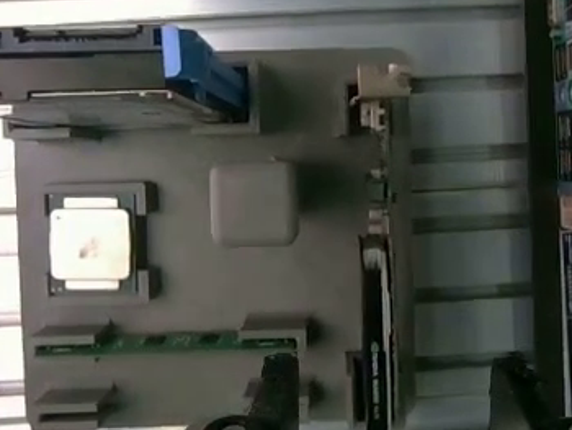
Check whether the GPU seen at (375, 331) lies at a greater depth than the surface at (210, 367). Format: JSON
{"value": false}
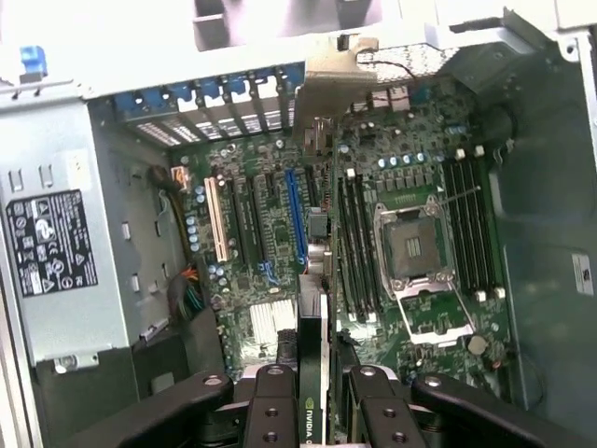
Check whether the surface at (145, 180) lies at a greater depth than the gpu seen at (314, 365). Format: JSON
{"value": true}
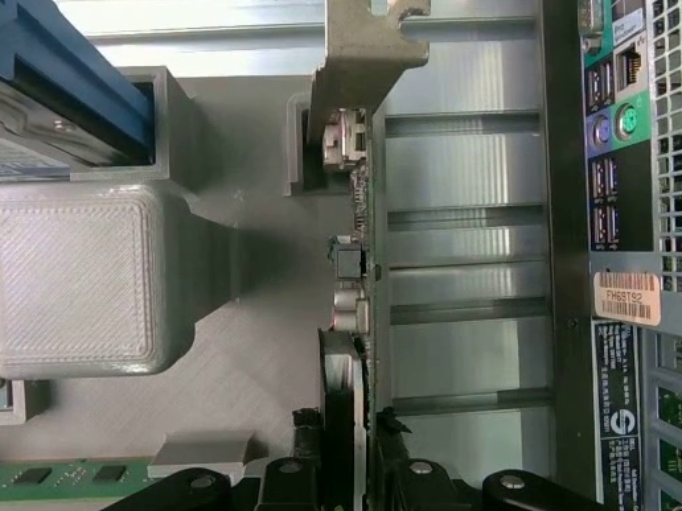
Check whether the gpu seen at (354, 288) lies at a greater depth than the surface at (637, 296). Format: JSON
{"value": false}
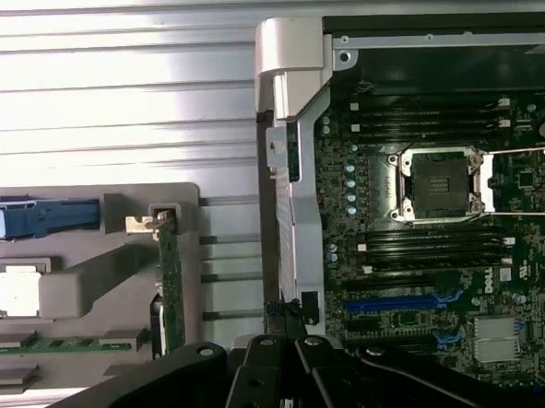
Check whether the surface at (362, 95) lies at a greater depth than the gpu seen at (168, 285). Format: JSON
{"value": true}
